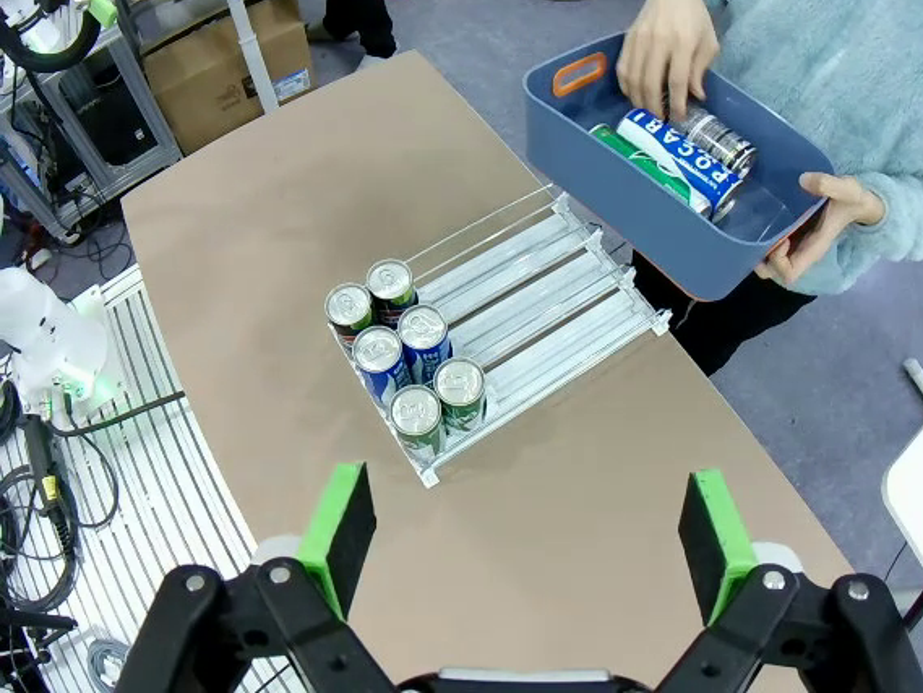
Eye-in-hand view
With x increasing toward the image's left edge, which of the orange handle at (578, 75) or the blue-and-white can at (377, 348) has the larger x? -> The blue-and-white can
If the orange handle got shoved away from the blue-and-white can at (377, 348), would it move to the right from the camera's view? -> Yes
